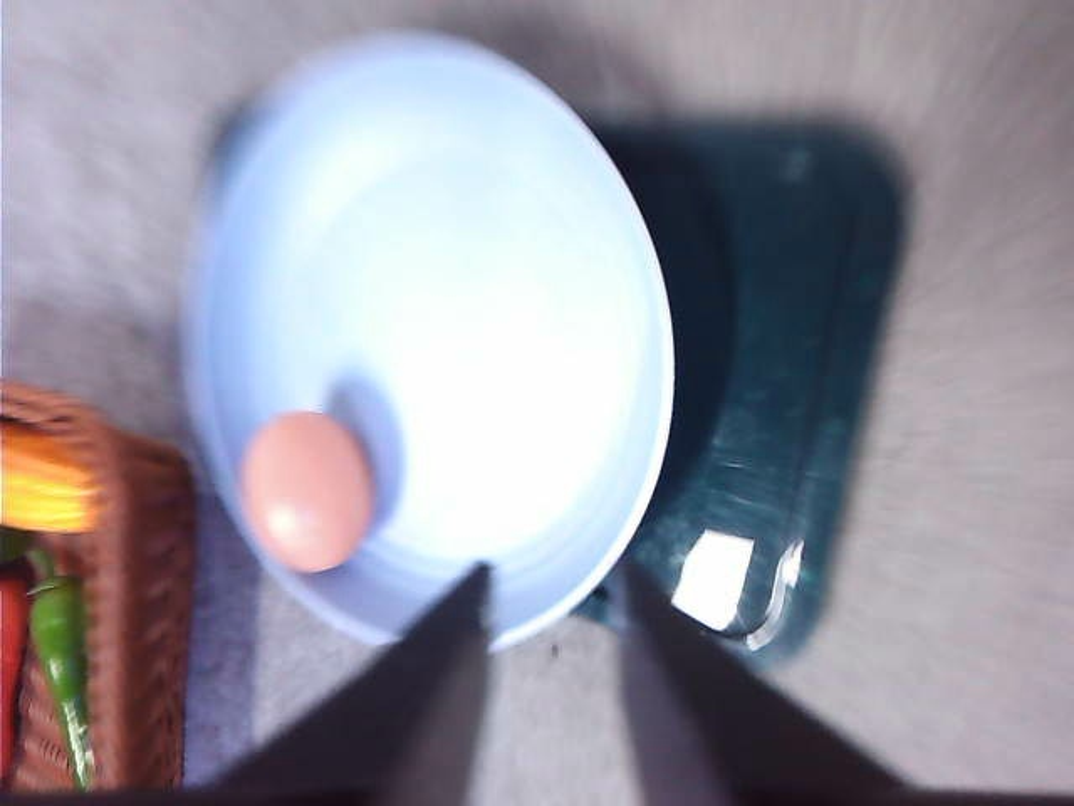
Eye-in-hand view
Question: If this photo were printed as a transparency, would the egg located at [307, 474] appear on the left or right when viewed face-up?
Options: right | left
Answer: left

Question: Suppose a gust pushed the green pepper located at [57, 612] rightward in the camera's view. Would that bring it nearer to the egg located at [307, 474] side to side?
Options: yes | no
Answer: yes

